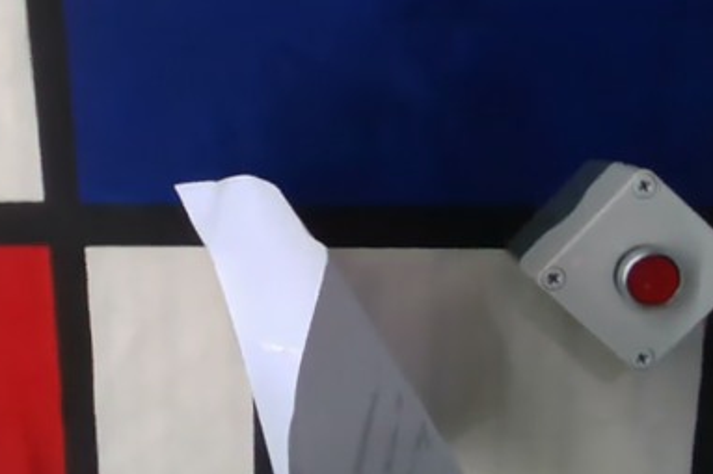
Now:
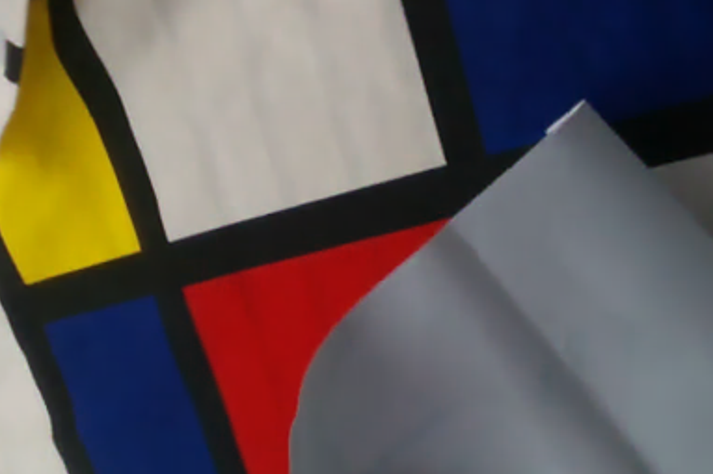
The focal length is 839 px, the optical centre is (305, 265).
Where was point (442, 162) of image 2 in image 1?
[40, 198]
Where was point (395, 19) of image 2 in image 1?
[23, 65]
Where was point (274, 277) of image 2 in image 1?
out of view
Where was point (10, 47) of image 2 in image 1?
out of view
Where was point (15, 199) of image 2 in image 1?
out of view
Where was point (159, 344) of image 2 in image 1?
out of view
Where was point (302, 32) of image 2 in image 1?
out of view
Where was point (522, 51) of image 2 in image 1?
[123, 125]
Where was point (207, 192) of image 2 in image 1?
out of view
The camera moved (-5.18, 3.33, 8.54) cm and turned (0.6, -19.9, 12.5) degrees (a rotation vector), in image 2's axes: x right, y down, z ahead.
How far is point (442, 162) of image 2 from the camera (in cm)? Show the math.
Same point in image 1: (40, 198)
Lens distortion: small
With the camera's turn undone = (40, 198) rotated by (-0.6, 19.9, -12.5) degrees = (331, 235)
Disparity in x = 331 - 442 = -111 px
Pixels from centre = 331 - 305 = 26 px
Depth = (focal length * move right - pixels from centre * move ahead) / disparity = (839 * (-5.18) - 26 * 8.54) / (-111) = (-4346.02 - 222.04) / (-111) = -4568.06 / (-111) = 41.2 cm
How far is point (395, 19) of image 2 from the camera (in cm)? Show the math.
Same point in image 1: (23, 65)
Lens distortion: small
With the camera's turn undone = (23, 65) rotated by (-0.6, 19.9, -12.5) degrees = (290, 117)
Disparity in x = 290 - 395 = -105 px
Pixels from centre = 290 - 305 = -15 px
Depth = (focal length * move right - pixels from centre * move ahead) / disparity = (839 * (-5.18) - (-15) * 8.54) / (-105) = (-4346.02 - (-128.1)) / (-105) = -4217.92 / (-105) = 40.2 cm
